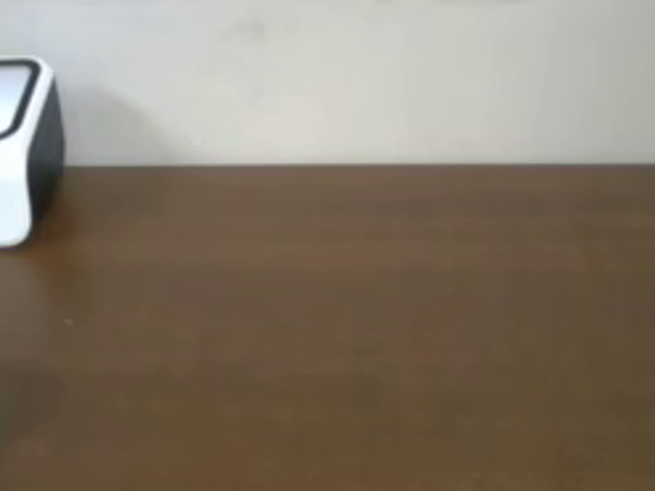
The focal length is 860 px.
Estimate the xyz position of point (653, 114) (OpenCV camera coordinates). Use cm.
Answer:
(22.1, -8.9, 60.6)

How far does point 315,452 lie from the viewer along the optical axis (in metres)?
0.360

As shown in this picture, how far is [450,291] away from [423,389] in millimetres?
89

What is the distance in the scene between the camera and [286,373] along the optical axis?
410 mm

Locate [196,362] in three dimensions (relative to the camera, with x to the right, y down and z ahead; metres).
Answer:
(-0.065, 0.058, 0.420)

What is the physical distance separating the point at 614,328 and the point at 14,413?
0.968 ft

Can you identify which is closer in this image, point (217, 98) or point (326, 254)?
point (326, 254)

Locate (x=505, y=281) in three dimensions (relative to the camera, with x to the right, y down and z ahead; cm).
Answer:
(9.7, 2.0, 48.1)

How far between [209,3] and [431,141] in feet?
0.602

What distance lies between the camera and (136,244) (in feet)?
1.741

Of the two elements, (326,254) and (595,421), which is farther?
(326,254)

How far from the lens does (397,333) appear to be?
0.438 m

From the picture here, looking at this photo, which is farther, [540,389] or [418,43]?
[418,43]

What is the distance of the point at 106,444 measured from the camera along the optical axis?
0.366m

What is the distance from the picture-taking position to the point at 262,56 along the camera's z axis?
602 mm

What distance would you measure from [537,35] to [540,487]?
34.2cm

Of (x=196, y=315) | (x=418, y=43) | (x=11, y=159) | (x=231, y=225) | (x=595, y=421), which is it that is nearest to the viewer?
(x=595, y=421)

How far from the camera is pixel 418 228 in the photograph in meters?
0.543

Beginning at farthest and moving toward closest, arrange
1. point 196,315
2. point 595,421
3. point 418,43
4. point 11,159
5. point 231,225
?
point 418,43
point 231,225
point 11,159
point 196,315
point 595,421

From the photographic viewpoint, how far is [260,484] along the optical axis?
0.344m

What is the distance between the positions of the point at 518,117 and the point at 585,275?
166 millimetres

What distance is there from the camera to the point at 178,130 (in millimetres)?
633

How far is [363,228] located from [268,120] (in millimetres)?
131
